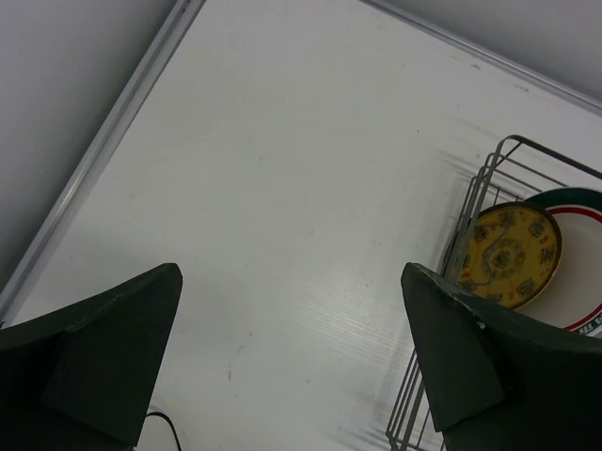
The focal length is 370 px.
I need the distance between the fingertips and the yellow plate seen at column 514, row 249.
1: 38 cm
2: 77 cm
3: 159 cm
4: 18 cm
1
